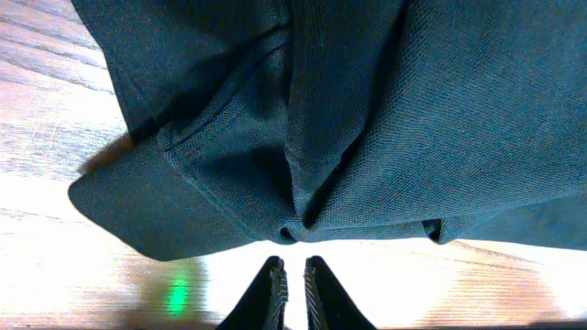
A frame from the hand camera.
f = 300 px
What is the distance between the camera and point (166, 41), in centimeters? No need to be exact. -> roughly 10 cm
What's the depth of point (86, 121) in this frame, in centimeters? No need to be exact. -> roughly 12 cm
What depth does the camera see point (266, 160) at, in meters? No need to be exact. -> roughly 0.12 m
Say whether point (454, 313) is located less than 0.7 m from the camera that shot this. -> yes
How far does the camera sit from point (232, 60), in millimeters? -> roughly 107 mm
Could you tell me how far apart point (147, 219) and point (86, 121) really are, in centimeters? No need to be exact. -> roughly 5 cm
